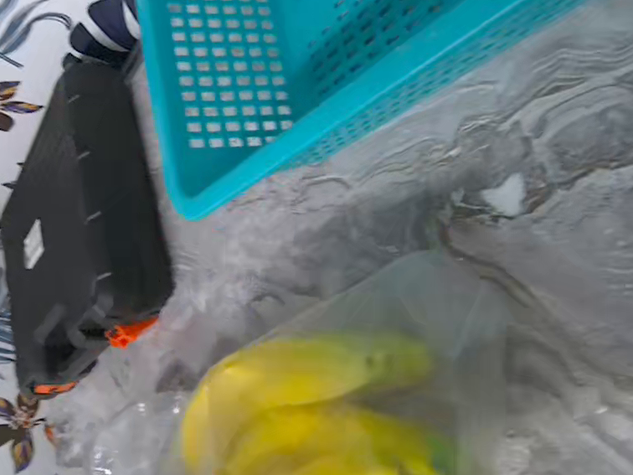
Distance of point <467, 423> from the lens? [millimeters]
Point <467, 423> sits about 322 mm away.
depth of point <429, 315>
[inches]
I'd say 13.3 in.
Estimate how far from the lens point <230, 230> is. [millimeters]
That's 484 mm.
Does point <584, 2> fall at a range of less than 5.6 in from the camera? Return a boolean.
False
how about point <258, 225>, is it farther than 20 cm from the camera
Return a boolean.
True
